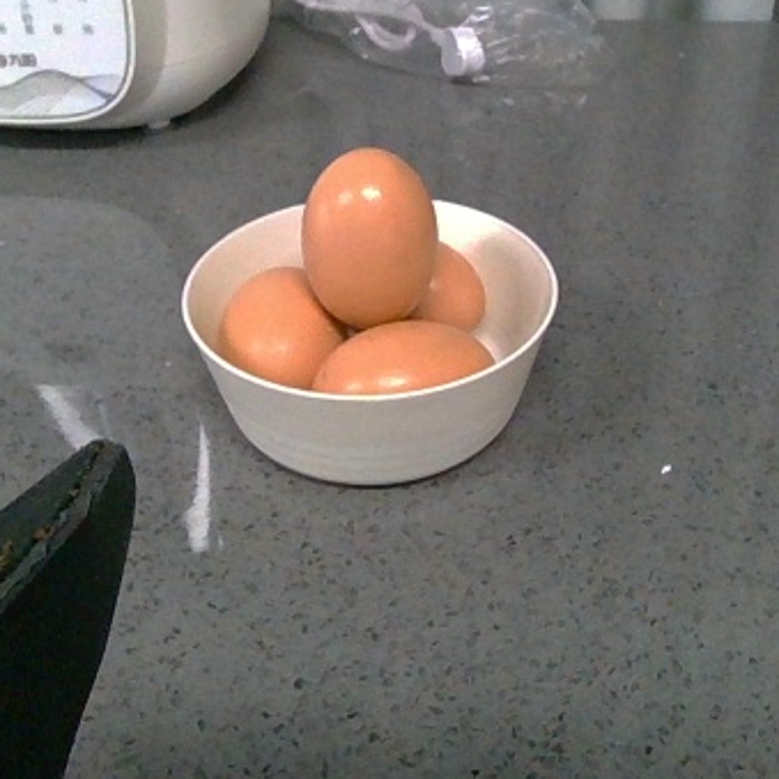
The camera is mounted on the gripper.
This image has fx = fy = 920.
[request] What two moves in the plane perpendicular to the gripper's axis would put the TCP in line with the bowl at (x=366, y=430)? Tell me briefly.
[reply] Shift 21 millimetres to the left and 99 millimetres down.
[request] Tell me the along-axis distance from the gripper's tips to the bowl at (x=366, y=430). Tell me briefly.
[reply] 122 millimetres along the approach axis.
